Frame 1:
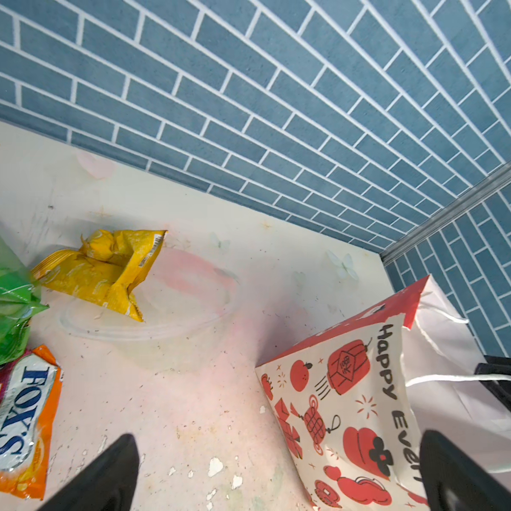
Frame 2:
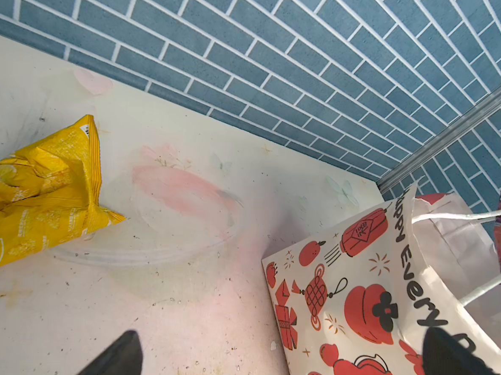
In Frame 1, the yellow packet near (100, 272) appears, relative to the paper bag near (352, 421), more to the left.
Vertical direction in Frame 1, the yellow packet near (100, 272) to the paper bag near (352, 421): down.
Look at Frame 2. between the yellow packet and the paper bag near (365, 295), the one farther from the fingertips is the yellow packet.
